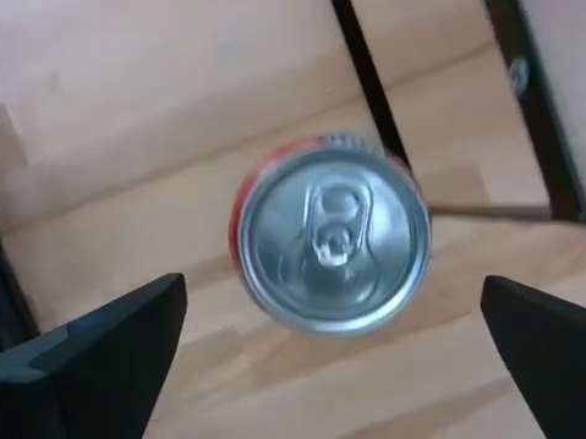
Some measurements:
less depth (pixel 87,374 vs the red can at pixel 330,248)	pixel 87,374
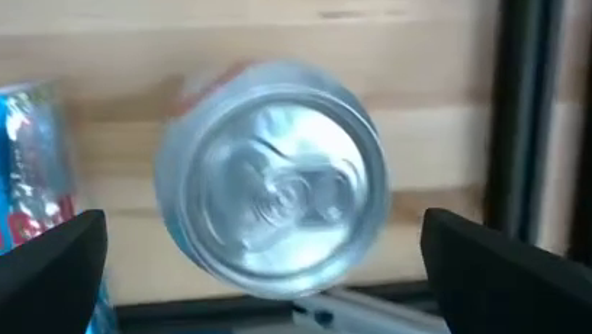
less depth (the black rail at pixel 536,70 vs the upright silver Coke can at pixel 273,192)	the upright silver Coke can
